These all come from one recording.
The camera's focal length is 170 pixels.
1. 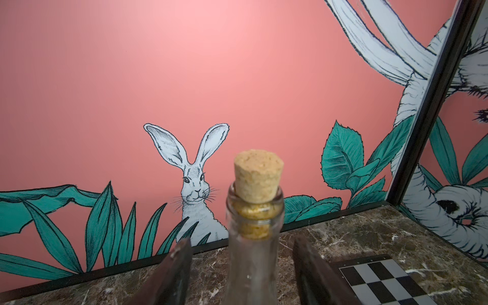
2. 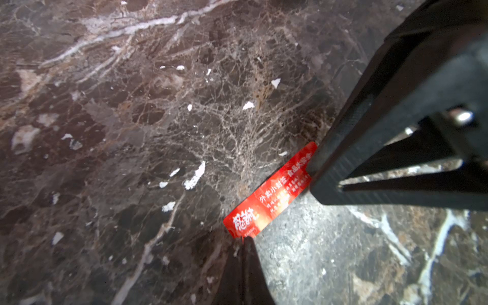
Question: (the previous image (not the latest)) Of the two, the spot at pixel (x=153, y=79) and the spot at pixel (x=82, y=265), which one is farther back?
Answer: spot at pixel (x=82, y=265)

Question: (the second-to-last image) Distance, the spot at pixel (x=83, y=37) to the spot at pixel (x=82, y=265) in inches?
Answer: 17.0

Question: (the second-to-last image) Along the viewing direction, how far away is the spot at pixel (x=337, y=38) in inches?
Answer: 14.8

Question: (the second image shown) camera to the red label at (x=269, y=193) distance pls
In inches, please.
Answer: 4.3

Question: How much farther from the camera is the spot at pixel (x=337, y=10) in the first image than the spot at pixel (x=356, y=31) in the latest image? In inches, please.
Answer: 8.2

